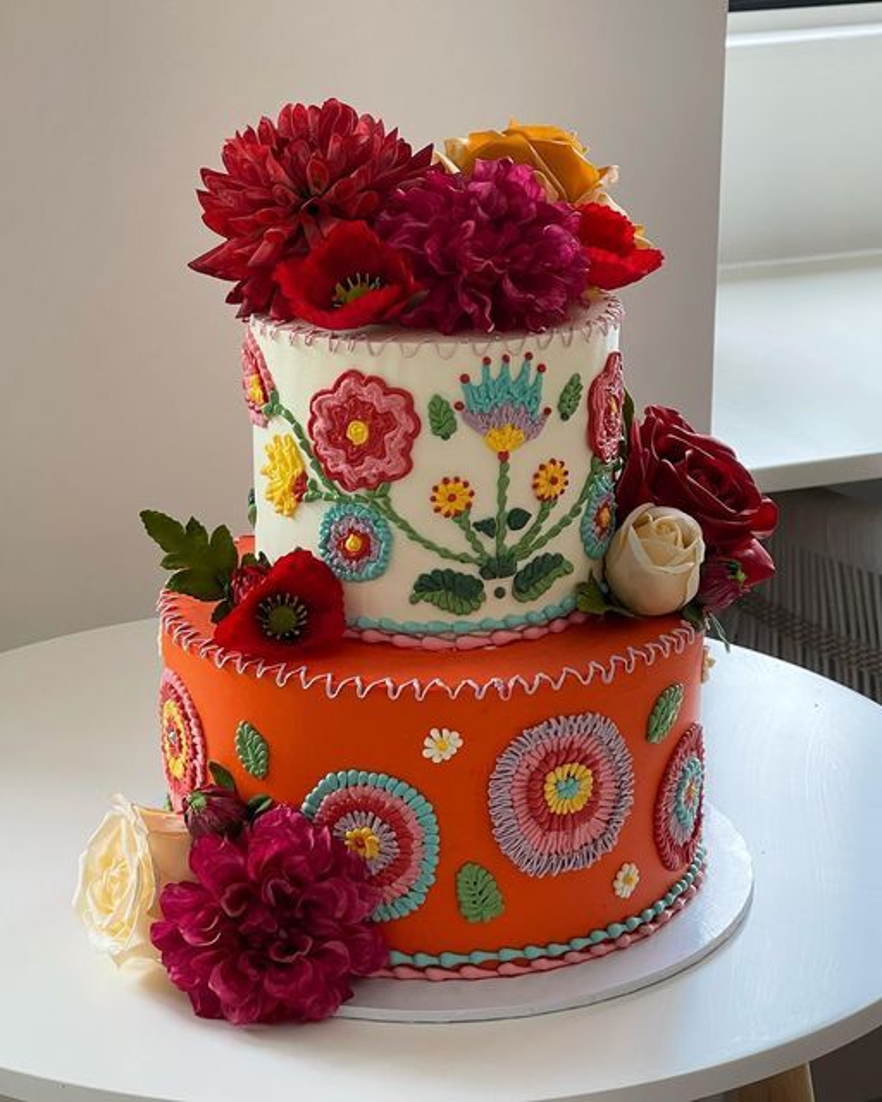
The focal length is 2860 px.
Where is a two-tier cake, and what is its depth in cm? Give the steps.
Location: (428, 589)
Endpoints: (386, 975), (483, 135)
Size in the image = sqrt((483 - 386)^2 + (975 - 135)^2) = 846 px
Physical size: about 32.3 cm
Depth = focal length * physical size / size in the image = 2860 * 32.3 / 846 = 109.2 cm
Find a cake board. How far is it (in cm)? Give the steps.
Location: (586, 975)
Endpoints: (338, 1016), (751, 896)
Size in the image = sqrt((751 - 338)^2 + (1016 - 896)^2) = 430 px
Physical size: about 16.5 cm
Depth = focal length * physical size / size in the image = 2860 * 16.5 / 430 = 109.7 cm
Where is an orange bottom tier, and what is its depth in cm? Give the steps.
Location: (471, 780)
Endpoints: (166, 708), (698, 832)
Size in the image = sqrt((698 - 166)^2 + (832 - 708)^2) = 546 px
Physical size: about 20.9 cm
Depth = focal length * physical size / size in the image = 2860 * 20.9 / 546 = 109.5 cm
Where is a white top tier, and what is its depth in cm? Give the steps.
Location: (436, 470)
Endpoints: (254, 419), (608, 519)
Size in the image = sqrt((608 - 254)^2 + (519 - 419)^2) = 368 px
Physical size: about 14.1 cm
Depth = focal length * physical size / size in the image = 2860 * 14.1 / 368 = 109.6 cm
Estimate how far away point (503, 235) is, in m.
1.060
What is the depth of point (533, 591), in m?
1.108
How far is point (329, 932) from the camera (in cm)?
106.1
